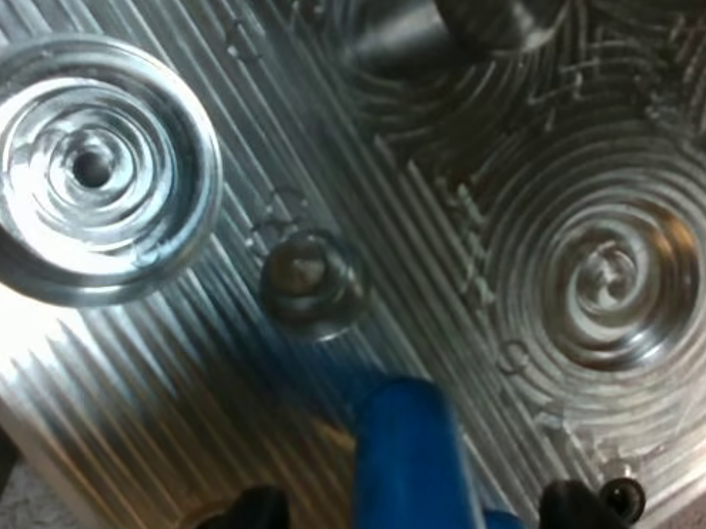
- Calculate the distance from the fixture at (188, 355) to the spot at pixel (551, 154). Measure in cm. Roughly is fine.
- 7 centimeters.
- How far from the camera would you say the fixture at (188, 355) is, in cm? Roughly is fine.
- 14 centimeters.
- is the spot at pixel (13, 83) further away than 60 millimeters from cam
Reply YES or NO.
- YES.
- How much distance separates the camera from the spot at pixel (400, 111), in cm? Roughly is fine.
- 14 centimeters.
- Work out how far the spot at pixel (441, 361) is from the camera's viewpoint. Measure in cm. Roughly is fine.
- 15 centimeters.
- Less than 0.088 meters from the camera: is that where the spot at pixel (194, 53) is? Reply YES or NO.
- NO.
